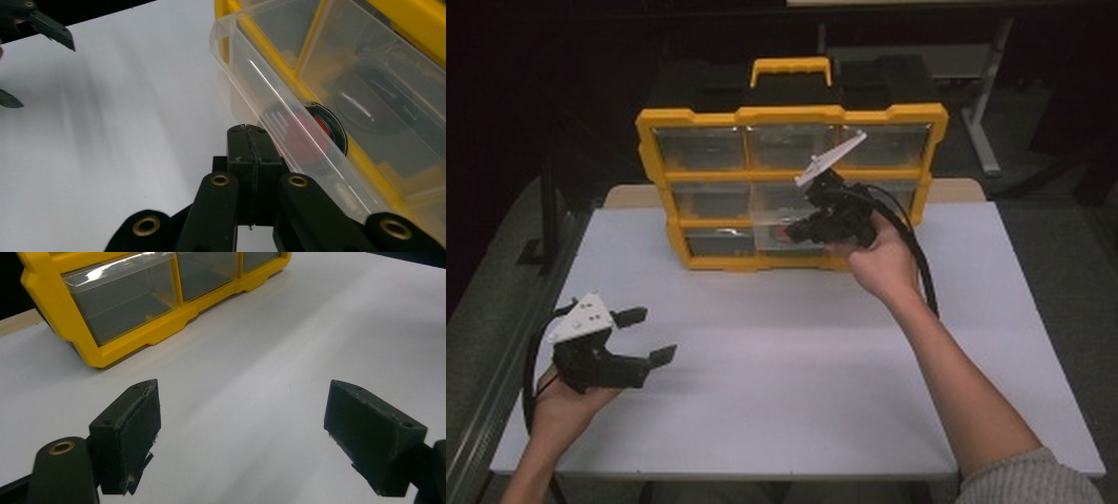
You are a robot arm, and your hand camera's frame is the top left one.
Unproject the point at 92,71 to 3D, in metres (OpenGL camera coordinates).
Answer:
(-0.206, 0.086, -0.362)

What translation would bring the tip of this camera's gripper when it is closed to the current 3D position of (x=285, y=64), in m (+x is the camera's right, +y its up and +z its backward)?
(0.047, 0.061, -0.090)

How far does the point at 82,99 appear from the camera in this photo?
13.33 inches

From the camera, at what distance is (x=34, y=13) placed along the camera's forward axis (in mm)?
220

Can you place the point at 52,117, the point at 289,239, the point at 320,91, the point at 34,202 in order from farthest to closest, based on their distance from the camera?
1. the point at 52,117
2. the point at 34,202
3. the point at 320,91
4. the point at 289,239

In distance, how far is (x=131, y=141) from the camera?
1.002 ft

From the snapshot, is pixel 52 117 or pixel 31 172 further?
pixel 52 117

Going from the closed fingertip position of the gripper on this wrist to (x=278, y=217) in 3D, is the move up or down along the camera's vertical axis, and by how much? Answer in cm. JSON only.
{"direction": "down", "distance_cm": 2.4}

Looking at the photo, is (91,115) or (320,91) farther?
(91,115)

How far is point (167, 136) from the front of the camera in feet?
1.01

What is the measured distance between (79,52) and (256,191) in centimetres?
42.3

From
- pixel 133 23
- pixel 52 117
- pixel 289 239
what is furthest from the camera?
pixel 133 23

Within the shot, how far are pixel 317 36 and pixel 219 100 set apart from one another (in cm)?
18.9

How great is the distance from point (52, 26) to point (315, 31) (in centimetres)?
24.1

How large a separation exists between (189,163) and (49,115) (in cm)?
22.0

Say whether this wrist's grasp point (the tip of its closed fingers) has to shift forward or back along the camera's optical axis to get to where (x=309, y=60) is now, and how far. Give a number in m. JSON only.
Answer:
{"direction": "forward", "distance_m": 0.063}

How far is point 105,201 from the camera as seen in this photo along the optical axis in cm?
27.0

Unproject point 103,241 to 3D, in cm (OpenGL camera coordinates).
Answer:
(-13.1, -12.8, -25.0)

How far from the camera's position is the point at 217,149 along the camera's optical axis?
29.7cm

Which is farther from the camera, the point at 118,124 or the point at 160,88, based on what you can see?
the point at 160,88

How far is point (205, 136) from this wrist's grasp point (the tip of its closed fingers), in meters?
0.20

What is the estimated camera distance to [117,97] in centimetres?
33.9

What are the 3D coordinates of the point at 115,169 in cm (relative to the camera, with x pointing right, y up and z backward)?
(-13.6, -5.5, -28.7)

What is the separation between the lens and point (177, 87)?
1.131 feet

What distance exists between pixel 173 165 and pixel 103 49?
0.809ft

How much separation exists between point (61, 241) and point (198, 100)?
0.23 meters

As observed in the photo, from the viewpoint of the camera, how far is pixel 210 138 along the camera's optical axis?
305 mm
